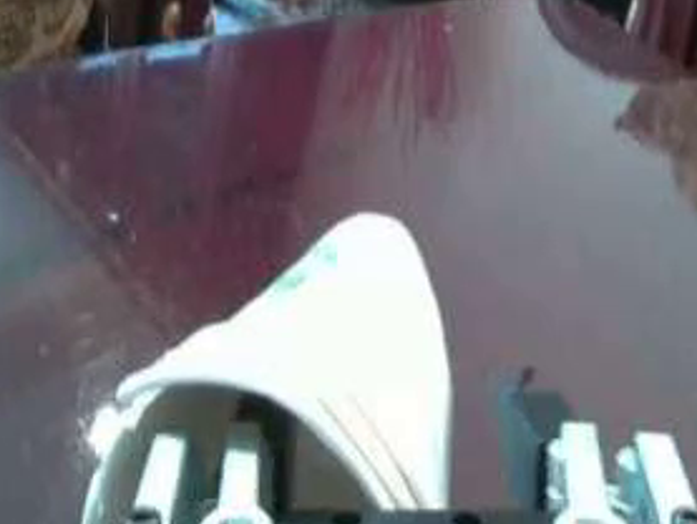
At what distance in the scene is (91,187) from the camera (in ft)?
1.027

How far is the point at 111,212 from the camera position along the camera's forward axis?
307mm

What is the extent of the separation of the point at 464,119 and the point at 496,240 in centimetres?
9.9

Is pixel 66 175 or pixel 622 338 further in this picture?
pixel 622 338

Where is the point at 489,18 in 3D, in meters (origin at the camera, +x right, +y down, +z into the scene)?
(0.108, -0.139, 0.612)

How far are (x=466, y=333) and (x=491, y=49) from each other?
0.917 feet

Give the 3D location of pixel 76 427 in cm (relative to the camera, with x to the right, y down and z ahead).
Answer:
(-7.7, 3.4, 23.7)

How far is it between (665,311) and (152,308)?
243 millimetres

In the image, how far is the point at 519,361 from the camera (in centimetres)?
32.5

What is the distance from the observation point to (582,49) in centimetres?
63.1

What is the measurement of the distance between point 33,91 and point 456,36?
0.308 metres

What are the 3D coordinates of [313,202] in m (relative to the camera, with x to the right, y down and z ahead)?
(-0.015, -0.020, 0.358)

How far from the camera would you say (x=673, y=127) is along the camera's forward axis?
0.573m

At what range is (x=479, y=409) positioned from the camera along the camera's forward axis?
0.980ft

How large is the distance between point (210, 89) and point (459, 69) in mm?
189

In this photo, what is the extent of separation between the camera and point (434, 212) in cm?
38.3

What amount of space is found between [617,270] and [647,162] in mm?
136

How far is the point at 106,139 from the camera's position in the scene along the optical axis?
0.339 m

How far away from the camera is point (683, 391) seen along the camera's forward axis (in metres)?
0.347
